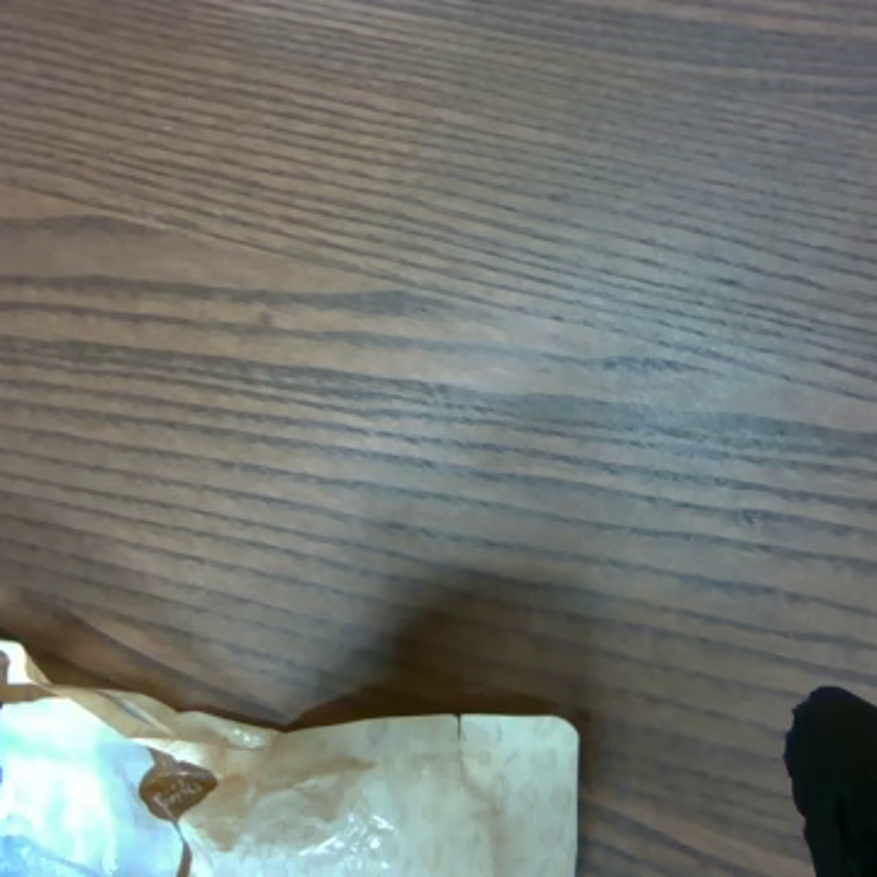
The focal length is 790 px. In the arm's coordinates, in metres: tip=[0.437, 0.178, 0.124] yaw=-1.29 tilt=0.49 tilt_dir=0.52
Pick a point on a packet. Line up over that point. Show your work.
Packet: pixel (147, 790)
Spot straight below the gripper: (474, 582)
Offset right in the picture ≈ -0.084 m
Offset up in the picture ≈ -0.052 m
Picture right, in the arm's axes = (cos(yaw), sin(yaw)) = (cos(-1.29), sin(-1.29)) = (0.277, -0.961)
Picture up, in the arm's axes = (-sin(yaw), cos(yaw)) = (0.961, 0.277)
Move = offset right × picture right + offset up × picture up = -0.084 × (0.277, -0.961) + (-0.052) × (0.961, 0.277) = (-0.073, 0.066) m
New position = tip + move = (0.437, 0.178) + (-0.073, 0.066) = (0.364, 0.244) m
Length of the move = √((-0.073)² + 0.066²) = 0.098 m
Lined up before the move (within 0.02 m)? 0.098 ≥ 0.02, so no
